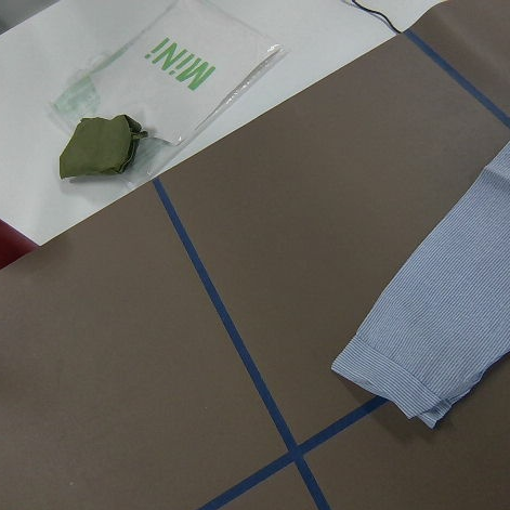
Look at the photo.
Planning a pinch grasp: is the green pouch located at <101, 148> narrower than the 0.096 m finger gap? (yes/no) No.
